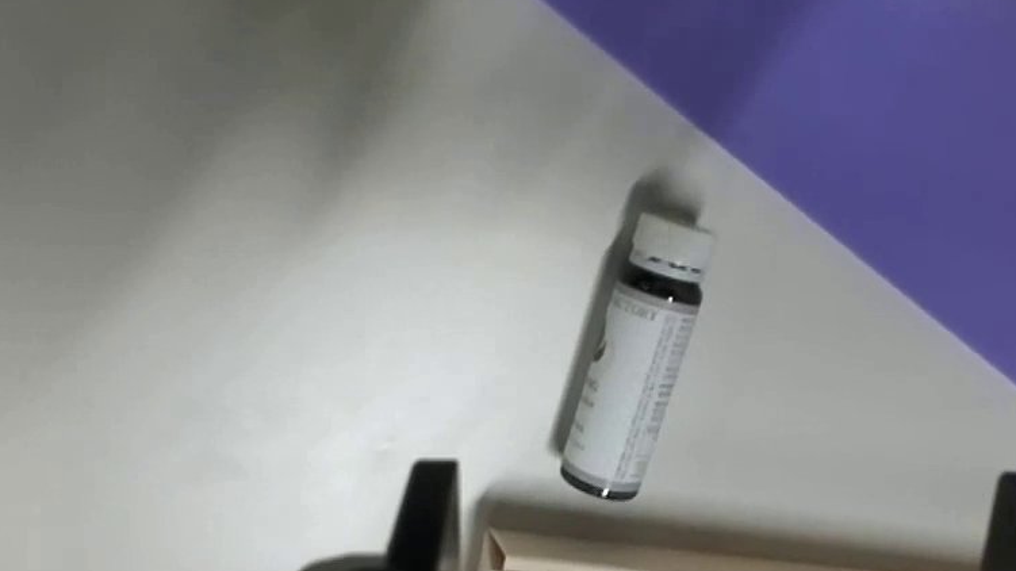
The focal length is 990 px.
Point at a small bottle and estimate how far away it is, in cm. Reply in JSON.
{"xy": [655, 299], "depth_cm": 26.1}
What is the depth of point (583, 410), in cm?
27.3
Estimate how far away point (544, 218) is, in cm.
26.8
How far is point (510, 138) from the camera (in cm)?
25.8
